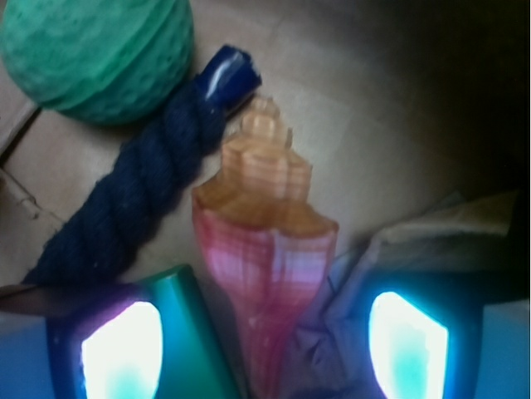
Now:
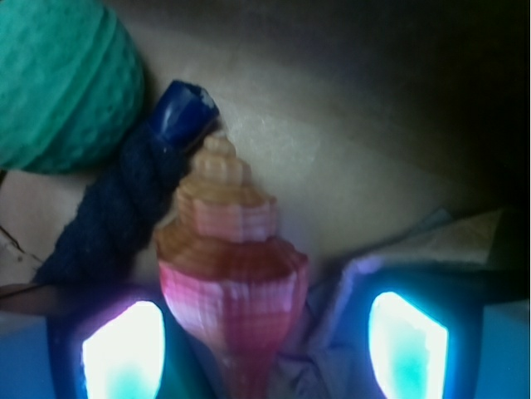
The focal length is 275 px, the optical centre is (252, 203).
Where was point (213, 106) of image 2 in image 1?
[258, 75]
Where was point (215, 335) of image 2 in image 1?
[253, 286]
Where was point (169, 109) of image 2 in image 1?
[220, 71]
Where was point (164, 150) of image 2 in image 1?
[211, 111]
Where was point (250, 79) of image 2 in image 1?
[290, 56]
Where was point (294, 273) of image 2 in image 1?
[330, 233]
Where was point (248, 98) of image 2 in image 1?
[286, 73]
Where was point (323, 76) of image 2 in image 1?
[357, 60]
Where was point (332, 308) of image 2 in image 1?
[352, 278]
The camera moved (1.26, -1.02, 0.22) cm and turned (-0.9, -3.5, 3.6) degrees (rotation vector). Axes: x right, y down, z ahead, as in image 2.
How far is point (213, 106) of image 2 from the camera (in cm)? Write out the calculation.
Same point in image 1: (258, 75)
Lens distortion: small
With the camera's turn undone = (258, 75) rotated by (0.9, 3.5, -3.6) degrees = (267, 69)
Parallax in x = 267 − 213 = 54 px
Pixels from centre = 267 − 252 = 15 px
Depth = (focal length × move right − pixels from centre × move ahead) ÷ parallax = (275 × 1.26 − 15 × 0.22) ÷ 54 = (346.5 − 3.3) ÷ 54 = 343.2 ÷ 54 = 6.4 cm
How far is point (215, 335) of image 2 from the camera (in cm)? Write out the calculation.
Same point in image 1: (253, 286)
Lens distortion: small
With the camera's turn undone = (253, 286) rotated by (0.9, 3.5, -3.6) degrees = (275, 281)
Parallax in x = 275 − 215 = 60 px
Pixels from centre = 275 − 252 = 23 px
Depth = (focal length × move right − pixels from centre × move ahead) ÷ parallax = (275 × 1.26 − 23 × 0.22) ÷ 60 = (346.5 − 5.06) ÷ 60 = 341.44 ÷ 60 = 5.7 cm
